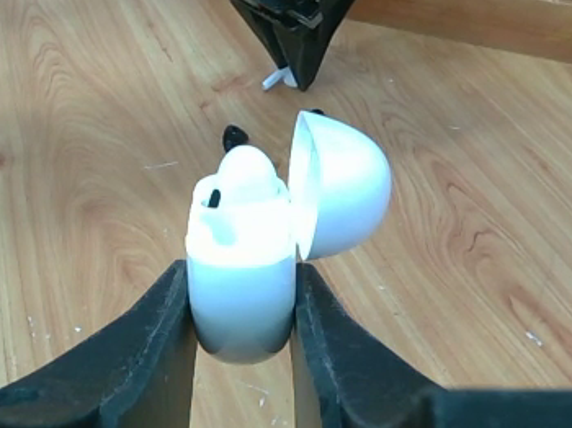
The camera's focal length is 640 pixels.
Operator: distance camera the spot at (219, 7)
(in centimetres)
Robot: 53.0 centimetres
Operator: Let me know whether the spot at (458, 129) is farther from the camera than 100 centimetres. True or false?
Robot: false
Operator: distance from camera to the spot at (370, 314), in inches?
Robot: 13.1 inches
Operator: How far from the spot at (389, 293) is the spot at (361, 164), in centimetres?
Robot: 23.5 centimetres
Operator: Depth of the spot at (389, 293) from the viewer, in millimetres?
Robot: 342 millimetres
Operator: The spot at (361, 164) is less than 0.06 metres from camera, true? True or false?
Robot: false
